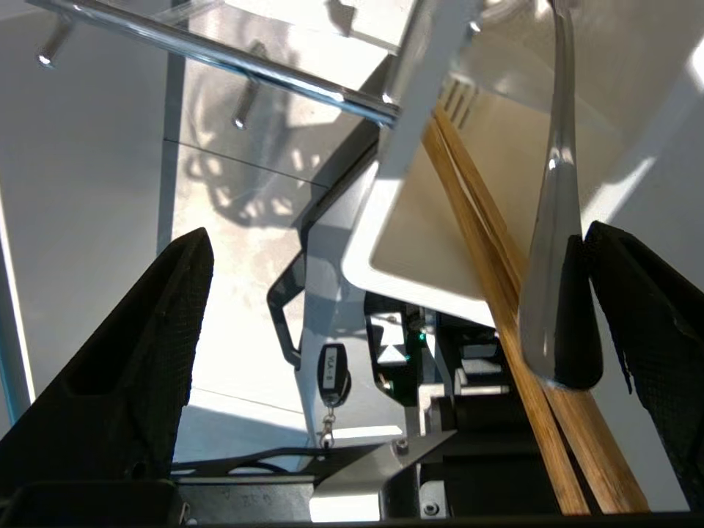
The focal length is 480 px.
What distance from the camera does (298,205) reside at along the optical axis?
2.840ft

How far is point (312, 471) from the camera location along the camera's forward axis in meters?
0.38

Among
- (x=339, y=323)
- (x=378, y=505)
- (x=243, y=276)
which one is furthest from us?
(x=243, y=276)

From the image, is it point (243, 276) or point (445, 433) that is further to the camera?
point (243, 276)

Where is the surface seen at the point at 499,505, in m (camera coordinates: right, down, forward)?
(0.106, 0.174, 0.337)

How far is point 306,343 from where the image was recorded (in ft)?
2.35

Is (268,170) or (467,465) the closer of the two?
(467,465)

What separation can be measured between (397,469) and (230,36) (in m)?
0.65

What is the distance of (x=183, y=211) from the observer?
2.931 ft

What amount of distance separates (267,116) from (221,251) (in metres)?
0.29

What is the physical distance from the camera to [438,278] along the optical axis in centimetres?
18.0

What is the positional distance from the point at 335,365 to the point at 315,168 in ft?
1.45

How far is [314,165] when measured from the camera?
81.4 cm

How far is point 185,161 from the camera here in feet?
2.74

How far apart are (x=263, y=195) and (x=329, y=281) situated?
307mm

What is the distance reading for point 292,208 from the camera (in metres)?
0.87

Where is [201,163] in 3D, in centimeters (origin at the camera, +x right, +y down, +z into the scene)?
(-26.4, -17.5, 83.7)

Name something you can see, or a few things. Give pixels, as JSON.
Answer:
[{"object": "caddy", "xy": [410, 243]}]
